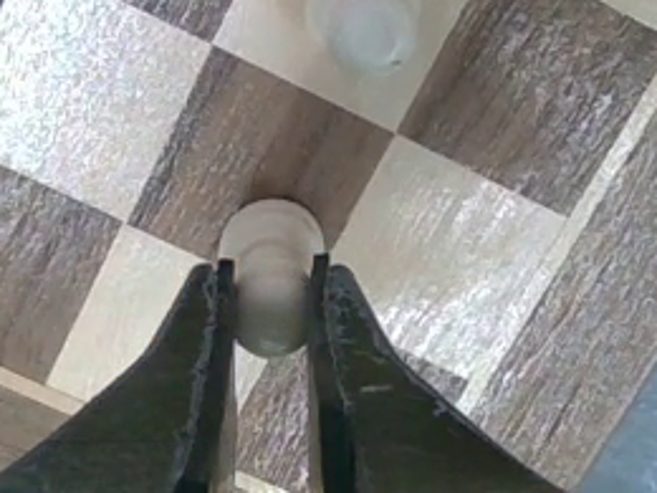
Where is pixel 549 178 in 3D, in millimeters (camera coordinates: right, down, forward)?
(33, -11, 166)

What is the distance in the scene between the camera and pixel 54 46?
15.5 cm

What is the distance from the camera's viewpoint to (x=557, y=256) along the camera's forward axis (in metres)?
0.171

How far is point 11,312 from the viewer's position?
17.0 cm

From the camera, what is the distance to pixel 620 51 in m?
0.159

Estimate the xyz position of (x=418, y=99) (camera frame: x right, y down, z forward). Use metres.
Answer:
(0.013, -0.022, 0.161)

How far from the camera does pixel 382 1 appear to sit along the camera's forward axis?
13.3 cm

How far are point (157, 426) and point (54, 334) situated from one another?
0.084m

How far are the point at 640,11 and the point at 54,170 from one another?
0.089 metres

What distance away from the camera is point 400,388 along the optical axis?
10.2cm

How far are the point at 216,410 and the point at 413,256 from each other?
2.90 inches

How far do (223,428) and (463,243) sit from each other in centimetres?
7.0

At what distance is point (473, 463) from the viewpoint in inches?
3.35

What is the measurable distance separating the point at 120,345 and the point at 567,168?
0.243 feet

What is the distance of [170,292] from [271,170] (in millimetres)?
25

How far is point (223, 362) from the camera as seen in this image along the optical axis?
0.111 m

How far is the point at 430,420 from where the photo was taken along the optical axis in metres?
0.094

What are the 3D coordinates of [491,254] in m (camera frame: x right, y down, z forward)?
(0.025, 0.001, 0.170)
